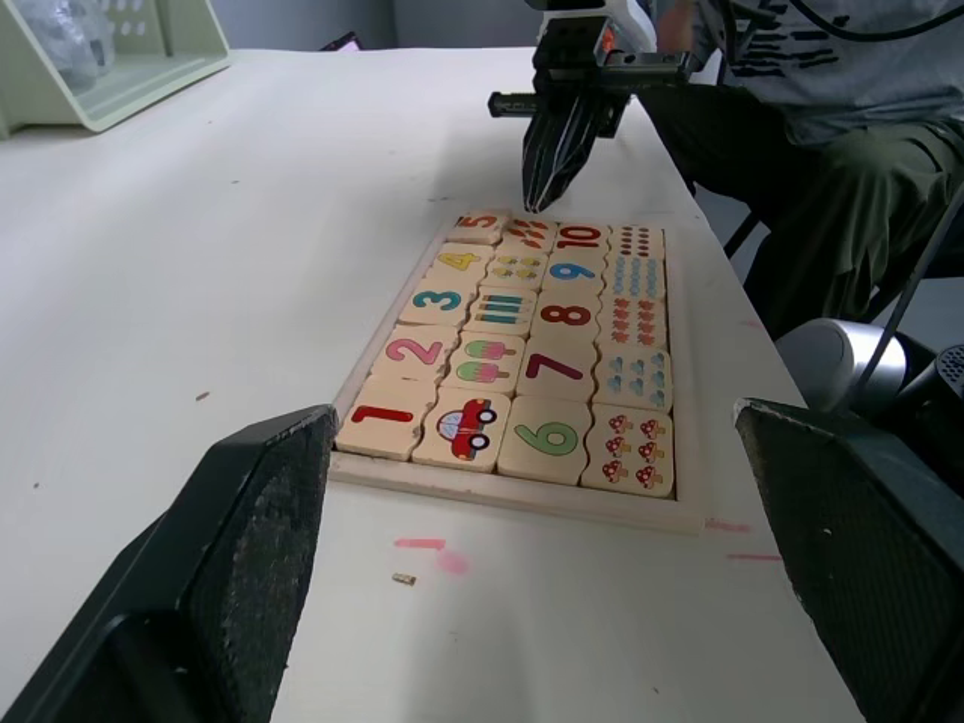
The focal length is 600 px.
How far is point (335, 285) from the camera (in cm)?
29.0
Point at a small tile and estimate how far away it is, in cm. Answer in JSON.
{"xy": [383, 422], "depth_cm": 20.7}
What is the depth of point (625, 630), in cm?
15.1
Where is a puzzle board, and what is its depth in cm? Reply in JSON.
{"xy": [520, 380], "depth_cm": 22.2}
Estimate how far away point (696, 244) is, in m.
0.315
